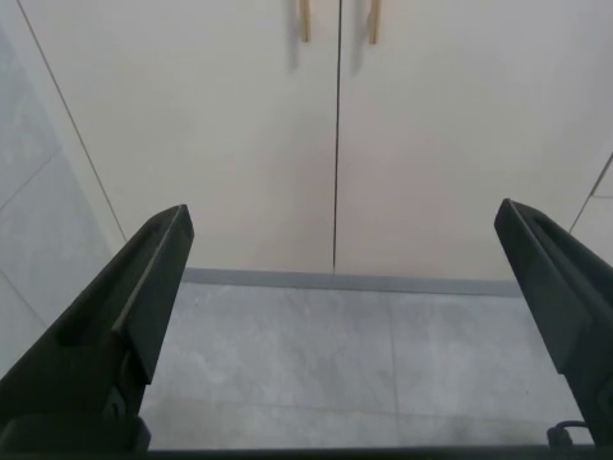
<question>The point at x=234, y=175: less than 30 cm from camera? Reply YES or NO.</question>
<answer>NO</answer>
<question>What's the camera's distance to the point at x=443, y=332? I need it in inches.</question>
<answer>34.4</answer>
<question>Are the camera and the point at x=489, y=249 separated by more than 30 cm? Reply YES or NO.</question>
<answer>YES</answer>
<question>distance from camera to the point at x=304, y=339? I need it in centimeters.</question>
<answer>87.9</answer>
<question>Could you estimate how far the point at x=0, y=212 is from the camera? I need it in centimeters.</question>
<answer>52.0</answer>
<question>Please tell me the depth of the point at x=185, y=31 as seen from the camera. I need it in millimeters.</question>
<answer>513</answer>
